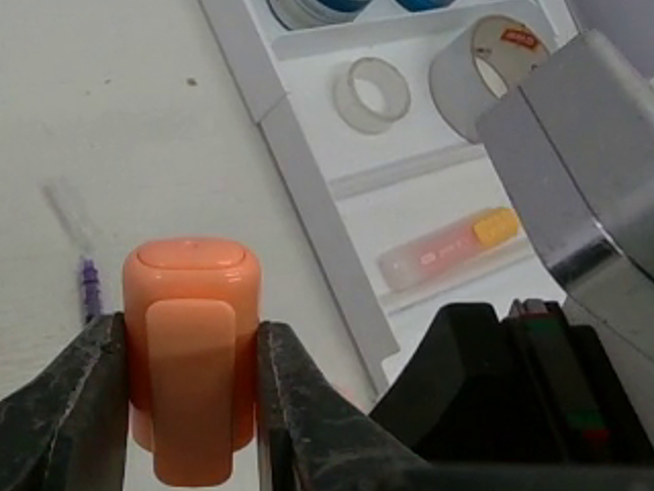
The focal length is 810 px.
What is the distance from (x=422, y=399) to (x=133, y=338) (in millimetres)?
63

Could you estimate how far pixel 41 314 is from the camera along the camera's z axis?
403mm

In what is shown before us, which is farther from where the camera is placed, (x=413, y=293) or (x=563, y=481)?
(x=413, y=293)

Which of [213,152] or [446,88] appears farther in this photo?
[446,88]

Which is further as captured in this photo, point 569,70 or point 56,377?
point 569,70

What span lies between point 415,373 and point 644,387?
0.044m

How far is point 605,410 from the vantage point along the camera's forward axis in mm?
151

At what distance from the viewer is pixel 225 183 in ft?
1.602

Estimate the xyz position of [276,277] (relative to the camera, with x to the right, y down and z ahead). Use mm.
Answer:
(-31, 19, 485)

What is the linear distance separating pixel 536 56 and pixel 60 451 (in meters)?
0.589

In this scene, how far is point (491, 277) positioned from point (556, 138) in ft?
1.497

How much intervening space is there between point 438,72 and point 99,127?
0.856 ft

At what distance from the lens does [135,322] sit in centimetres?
13.2

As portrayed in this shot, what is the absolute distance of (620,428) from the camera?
14.8 cm

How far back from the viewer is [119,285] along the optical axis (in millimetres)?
430

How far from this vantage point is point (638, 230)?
10.9 cm

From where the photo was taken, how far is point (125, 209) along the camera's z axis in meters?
0.447

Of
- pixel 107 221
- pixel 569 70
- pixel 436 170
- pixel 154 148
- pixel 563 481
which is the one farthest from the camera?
pixel 436 170

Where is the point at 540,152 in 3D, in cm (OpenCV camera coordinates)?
(3.1, -1.4, 12.5)

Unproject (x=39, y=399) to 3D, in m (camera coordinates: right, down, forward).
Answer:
(-0.037, 0.020, 0.098)

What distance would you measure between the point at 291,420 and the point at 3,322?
0.337m

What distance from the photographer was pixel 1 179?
414mm

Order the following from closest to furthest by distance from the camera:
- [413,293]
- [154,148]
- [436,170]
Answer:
[154,148]
[413,293]
[436,170]
